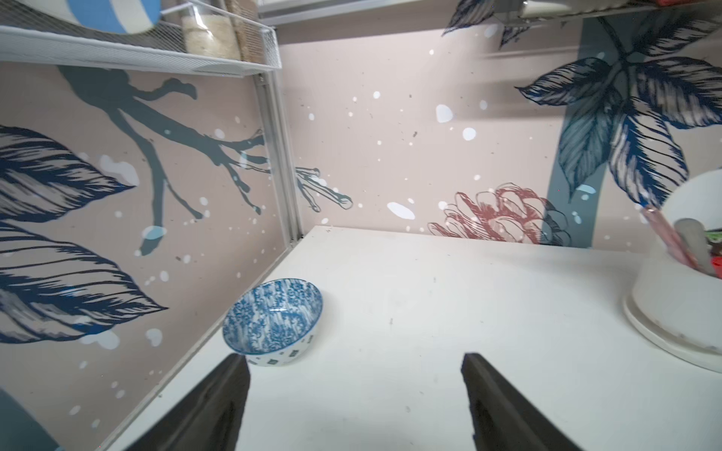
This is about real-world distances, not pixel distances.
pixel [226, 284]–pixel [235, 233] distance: 8.9 centimeters
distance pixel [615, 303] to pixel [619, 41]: 37.1 centimeters
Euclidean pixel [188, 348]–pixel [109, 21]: 39.8 centimeters
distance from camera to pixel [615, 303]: 35.6 centimeters
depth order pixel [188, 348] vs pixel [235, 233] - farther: pixel [235, 233]
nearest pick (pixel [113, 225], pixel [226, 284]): pixel [113, 225]
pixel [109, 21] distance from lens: 22.3 centimeters
